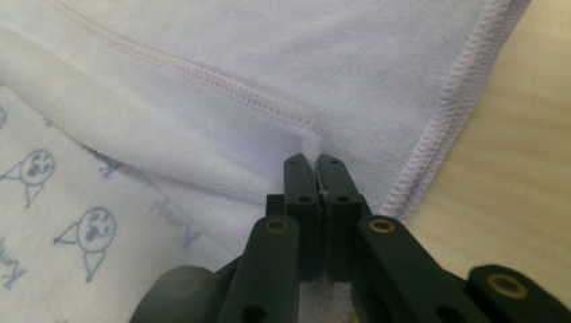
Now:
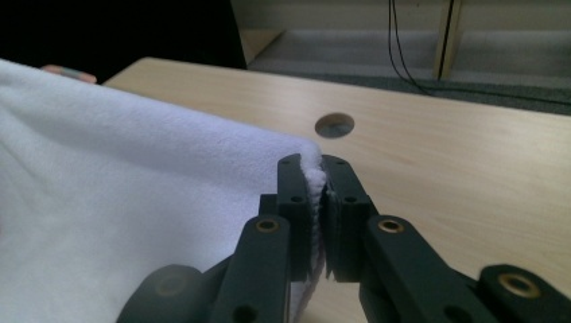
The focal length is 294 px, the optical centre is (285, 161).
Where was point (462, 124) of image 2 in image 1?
out of view
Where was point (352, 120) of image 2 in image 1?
out of view
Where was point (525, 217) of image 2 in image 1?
out of view
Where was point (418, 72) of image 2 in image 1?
out of view
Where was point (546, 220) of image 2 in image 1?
out of view
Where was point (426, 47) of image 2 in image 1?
out of view
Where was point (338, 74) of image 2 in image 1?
out of view
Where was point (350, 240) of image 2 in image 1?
on the gripper
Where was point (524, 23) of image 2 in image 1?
out of view
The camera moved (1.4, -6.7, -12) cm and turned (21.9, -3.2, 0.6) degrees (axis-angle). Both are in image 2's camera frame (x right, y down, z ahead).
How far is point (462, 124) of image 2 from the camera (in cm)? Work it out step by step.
Match in image 1: out of view, so can't triangulate
Depth by eye: about 31.8 cm
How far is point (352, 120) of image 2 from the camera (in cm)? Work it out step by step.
Match in image 1: out of view, so can't triangulate
Depth by eye: about 36.4 cm
